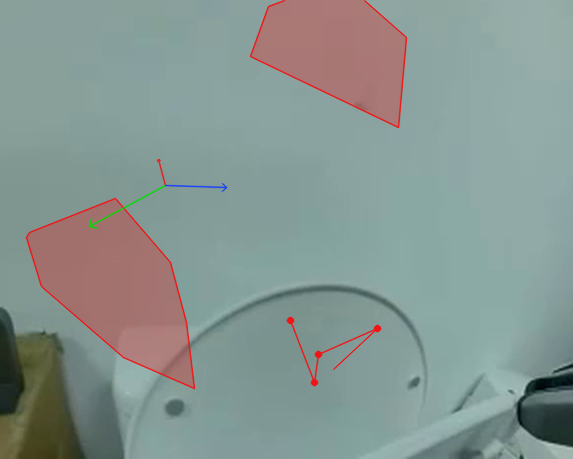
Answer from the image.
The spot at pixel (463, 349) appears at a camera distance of 29.2 inches.
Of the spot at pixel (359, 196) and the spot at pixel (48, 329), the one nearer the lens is the spot at pixel (48, 329).
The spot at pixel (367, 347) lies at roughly 11.1 inches from the camera.
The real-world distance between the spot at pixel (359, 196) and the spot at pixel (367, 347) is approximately 11.5 inches.
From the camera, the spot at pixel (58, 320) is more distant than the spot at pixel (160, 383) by 6.1 inches.
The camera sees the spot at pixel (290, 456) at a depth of 10.0 inches.
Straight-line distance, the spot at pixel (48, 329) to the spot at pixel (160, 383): 11.0 inches.
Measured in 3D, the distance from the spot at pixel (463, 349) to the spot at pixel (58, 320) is 37.9 inches.
